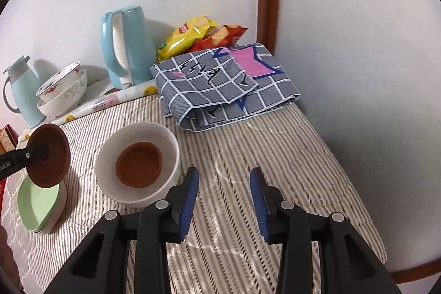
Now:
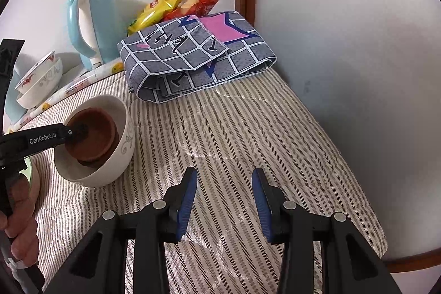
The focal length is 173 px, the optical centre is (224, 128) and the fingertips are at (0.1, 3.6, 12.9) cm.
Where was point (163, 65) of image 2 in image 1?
[201, 97]
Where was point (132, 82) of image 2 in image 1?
[173, 111]
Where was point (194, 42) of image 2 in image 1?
[226, 75]
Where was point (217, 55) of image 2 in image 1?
[248, 90]
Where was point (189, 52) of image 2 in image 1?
[222, 85]
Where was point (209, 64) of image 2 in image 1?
[241, 98]
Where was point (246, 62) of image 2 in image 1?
[273, 98]
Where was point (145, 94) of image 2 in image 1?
[185, 123]
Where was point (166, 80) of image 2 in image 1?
[203, 111]
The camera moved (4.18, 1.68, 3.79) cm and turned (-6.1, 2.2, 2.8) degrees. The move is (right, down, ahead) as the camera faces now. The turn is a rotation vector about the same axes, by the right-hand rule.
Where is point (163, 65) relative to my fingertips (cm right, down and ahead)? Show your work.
In image 1: (201, 97)
Lens distortion: too large to triangulate
Depth by eye ≈ 24.2 cm
Right of the camera ≈ -9.4 cm
Down from the camera ≈ -9.8 cm
From the fingertips = (right, down, depth) - fingertips = (-9.4, -9.8, 24.2) - (0.1, 3.6, 12.9) = (-9.5, -13.4, 11.3) cm
Would closing now pinch that exact spot? no
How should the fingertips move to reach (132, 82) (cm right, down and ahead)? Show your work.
In image 1: (173, 111)
Lens distortion: too large to triangulate
Depth by eye ≈ 22.8 cm
Right of the camera ≈ -14.0 cm
Down from the camera ≈ -6.9 cm
From the fingertips = (right, down, depth) - fingertips = (-14.0, -6.9, 22.8) - (0.1, 3.6, 12.9) = (-14.1, -10.5, 9.9) cm
Would closing now pinch that exact spot? no
